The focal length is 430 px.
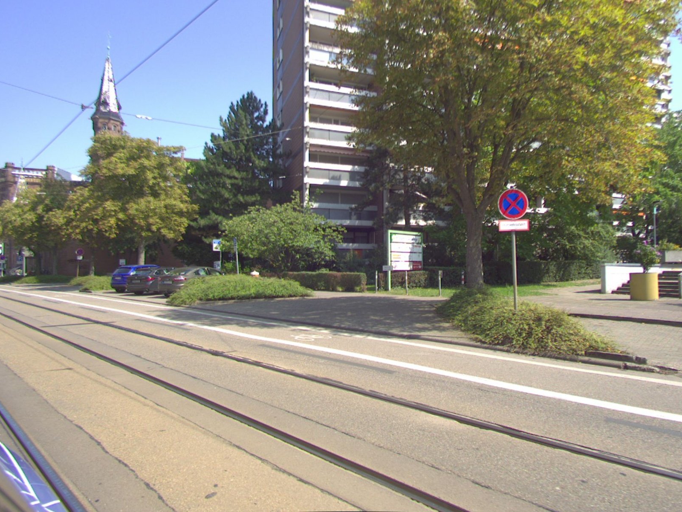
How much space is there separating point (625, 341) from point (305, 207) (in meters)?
23.3

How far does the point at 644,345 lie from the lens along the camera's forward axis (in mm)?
8069

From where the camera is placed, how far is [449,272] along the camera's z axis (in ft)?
72.6

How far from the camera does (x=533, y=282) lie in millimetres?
23638

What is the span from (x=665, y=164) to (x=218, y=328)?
42.2ft

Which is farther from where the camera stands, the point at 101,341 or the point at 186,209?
the point at 186,209

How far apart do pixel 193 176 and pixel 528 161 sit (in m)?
27.8

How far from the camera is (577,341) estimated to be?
7352mm

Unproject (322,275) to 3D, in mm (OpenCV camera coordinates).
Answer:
(-1181, 1178, 26896)

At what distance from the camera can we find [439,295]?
20.6m

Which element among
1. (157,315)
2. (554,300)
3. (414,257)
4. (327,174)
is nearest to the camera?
(157,315)

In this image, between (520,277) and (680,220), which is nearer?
(520,277)

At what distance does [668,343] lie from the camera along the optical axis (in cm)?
812

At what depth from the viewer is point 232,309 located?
17495 millimetres

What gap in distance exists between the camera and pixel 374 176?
31.5 meters

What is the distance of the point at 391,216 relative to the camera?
1001 inches

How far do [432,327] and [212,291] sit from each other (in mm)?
10448

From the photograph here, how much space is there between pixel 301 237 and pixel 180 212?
10.7 metres

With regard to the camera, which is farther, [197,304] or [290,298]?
[290,298]

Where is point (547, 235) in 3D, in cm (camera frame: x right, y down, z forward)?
(1215, -115, 2466)

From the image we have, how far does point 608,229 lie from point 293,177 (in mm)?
21469

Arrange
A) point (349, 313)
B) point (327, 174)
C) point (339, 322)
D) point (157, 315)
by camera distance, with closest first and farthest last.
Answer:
point (339, 322), point (349, 313), point (157, 315), point (327, 174)

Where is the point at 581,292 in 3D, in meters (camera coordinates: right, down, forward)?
(11.58, 1.73, 20.12)
